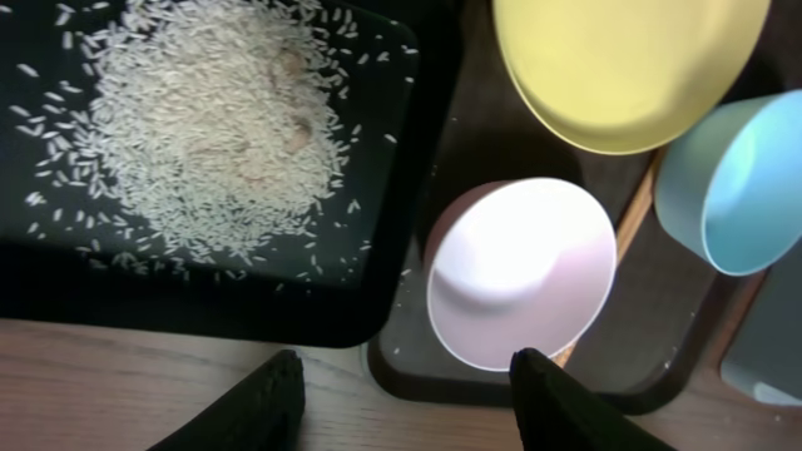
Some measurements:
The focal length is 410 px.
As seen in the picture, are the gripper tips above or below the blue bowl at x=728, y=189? below
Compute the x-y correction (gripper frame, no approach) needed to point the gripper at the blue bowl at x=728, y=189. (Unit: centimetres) right by 24.7 cm, down by 3.8 cm
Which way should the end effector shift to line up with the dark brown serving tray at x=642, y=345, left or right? right
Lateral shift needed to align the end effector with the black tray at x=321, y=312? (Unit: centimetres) left by 5.0 cm
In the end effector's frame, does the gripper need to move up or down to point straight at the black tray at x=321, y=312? down
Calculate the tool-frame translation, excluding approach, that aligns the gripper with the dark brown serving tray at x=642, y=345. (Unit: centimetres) right by 20.1 cm, down by 16.8 cm
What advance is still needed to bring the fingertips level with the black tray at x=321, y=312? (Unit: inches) 5.1 in
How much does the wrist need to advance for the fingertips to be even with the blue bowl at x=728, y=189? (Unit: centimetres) 21.8 cm
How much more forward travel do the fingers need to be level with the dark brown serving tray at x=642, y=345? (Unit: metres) 0.192 m
